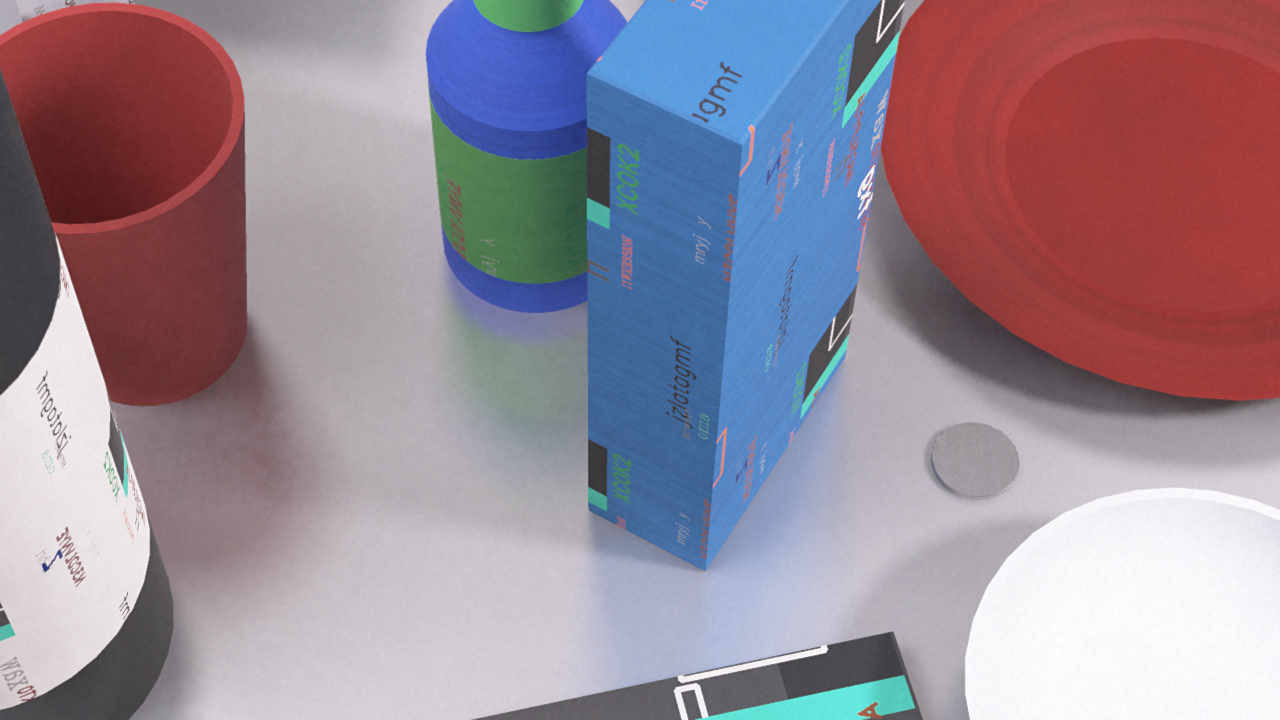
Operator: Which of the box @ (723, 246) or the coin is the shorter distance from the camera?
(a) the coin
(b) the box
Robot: (b) the box
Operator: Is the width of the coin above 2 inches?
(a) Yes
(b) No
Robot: (b) No
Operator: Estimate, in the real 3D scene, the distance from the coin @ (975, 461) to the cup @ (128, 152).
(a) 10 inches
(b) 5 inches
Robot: (a) 10 inches
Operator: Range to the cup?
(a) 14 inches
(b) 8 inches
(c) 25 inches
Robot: (c) 25 inches
